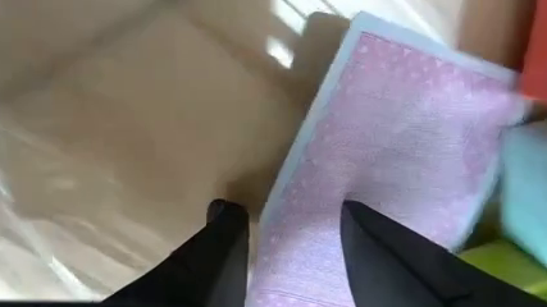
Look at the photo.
Depth of the pink block at (392, 157) from the viewer? Use centimeters. 11.0
Camera distance of the spot at pixel (219, 149)? Use centimeters. 10.5
From where this photo was taken, how far away is the spot at pixel (515, 189)? Use centimeters. 11.2
